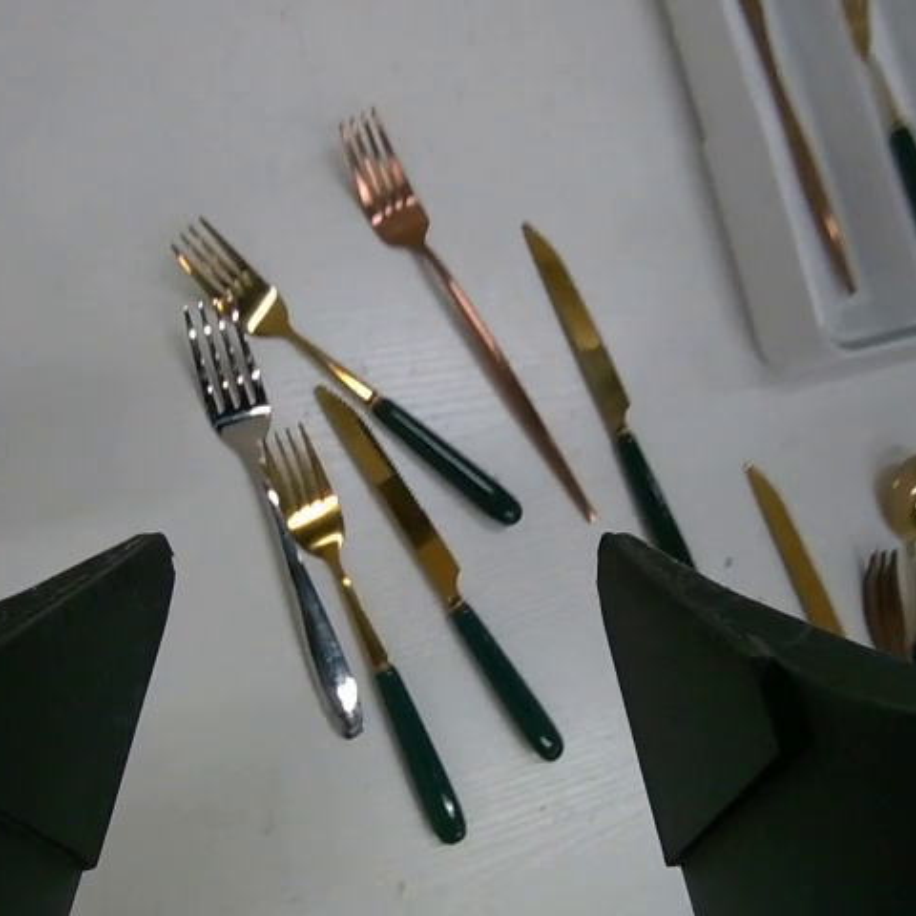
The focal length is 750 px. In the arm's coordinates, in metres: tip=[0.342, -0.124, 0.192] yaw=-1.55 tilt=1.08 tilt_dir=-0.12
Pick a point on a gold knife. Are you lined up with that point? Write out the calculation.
Gold knife: pixel (811, 592)
Where the gripper would land if it went straight down: (292, 577)
Gap right in the picture ≈ 0.268 m
Gap up in the picture ≈ -0.009 m
Picture right, in the arm's axes = (cos(yaw), sin(yaw)) = (cos(-1.55), sin(-1.55)) = (0.021, -1.000)
Picture up, in the arm's axes = (-sin(yaw), cos(yaw)) = (1.000, 0.021)
Move = gap right · picture right + gap up · picture up = 0.268 · (0.021, -1.000) + (-0.009) · (1.000, 0.021) = (-0.003, -0.268) m
Goal = tip + move = (0.342, -0.124) + (-0.003, -0.268) = (0.339, -0.392) m
Length of the move = √((-0.003)² + (-0.268)²) = 0.268 m
Lined up (within 0.02 m)? 0.268 ≥ 0.02, so no
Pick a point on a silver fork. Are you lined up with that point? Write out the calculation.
Silver fork: pixel (231, 380)
Where the gripper would land if it went straight down: (292, 577)
Gap right in the picture ≈ -0.027 m
Gap up in the picture ≈ 0.084 m
Picture right, in the arm's axes = (cos(yaw), sin(yaw)) = (cos(-1.55), sin(-1.55)) = (0.021, -1.000)
Picture up, in the arm's axes = (-sin(yaw), cos(yaw)) = (1.000, 0.021)
Move = gap right · picture right + gap up · picture up = -0.027 · (0.021, -1.000) + 0.084 · (1.000, 0.021) = (0.083, 0.029) m
Goal = tip + move = (0.342, -0.124) + (0.083, 0.029) = (0.425, -0.095) m
Length of the move = √(0.083² + 0.029²) = 0.088 m
Lined up (within 0.02 m)? 0.088 ≥ 0.02, so no
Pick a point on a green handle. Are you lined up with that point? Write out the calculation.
Green handle: pixel (523, 707)
Where the gripper would land if it went straight down: (292, 577)
Gap right in the picture ≈ 0.104 m
Gap up in the picture ≈ -0.057 m
Picture right, in the arm's axes = (cos(yaw), sin(yaw)) = (cos(-1.55), sin(-1.55)) = (0.021, -1.000)
Picture up, in the arm's axes = (-sin(yaw), cos(yaw)) = (1.000, 0.021)
Move = gap right · picture right + gap up · picture up = 0.104 · (0.021, -1.000) + (-0.057) · (1.000, 0.021) = (-0.055, -0.105) m
Goal = tip + move = (0.342, -0.124) + (-0.055, -0.105) = (0.287, -0.229) m
Length of the move = √((-0.055)² + (-0.105)²) = 0.119 m
Lined up (within 0.02 m)? 0.119 ≥ 0.02, so no
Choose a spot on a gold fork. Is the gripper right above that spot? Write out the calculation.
Gold fork: pixel (294, 466)
Where the gripper would land if it went straight down: (292, 577)
Gap right in the picture ≈ 0.001 m
Gap up in the picture ≈ 0.048 m
Picture right, in the arm's axes = (cos(yaw), sin(yaw)) = (cos(-1.55), sin(-1.55)) = (0.021, -1.000)
Picture up, in the arm's axes = (-sin(yaw), cos(yaw)) = (1.000, 0.021)
Move = gap right · picture right + gap up · picture up = 0.001 · (0.021, -1.000) + 0.048 · (1.000, 0.021) = (0.048, 0.000) m
Goal = tip + move = (0.342, -0.124) + (0.048, 0.000) = (0.390, -0.124) m
Length of the move = √(0.048² + 0.000²) = 0.048 m
Lined up (within 0.02 m)? 0.048 ≥ 0.02, so no
